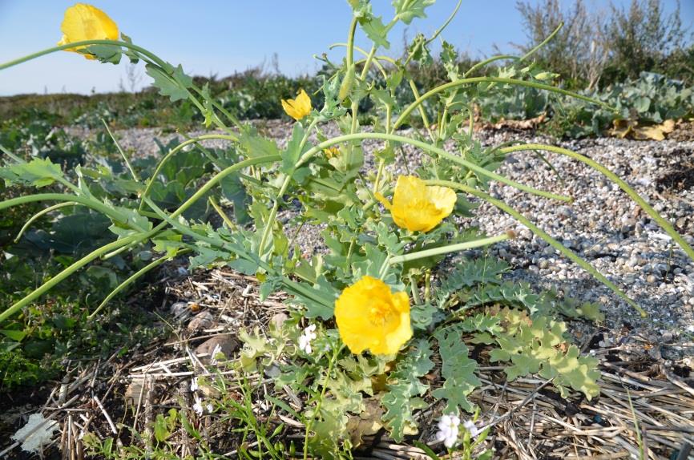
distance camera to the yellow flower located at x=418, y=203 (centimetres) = 56.4
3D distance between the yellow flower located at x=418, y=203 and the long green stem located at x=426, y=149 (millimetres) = 63
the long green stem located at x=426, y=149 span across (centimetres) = 0.5
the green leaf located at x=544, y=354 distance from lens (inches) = 25.6
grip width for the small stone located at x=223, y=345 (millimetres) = 32
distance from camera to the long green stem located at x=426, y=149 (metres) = 0.516
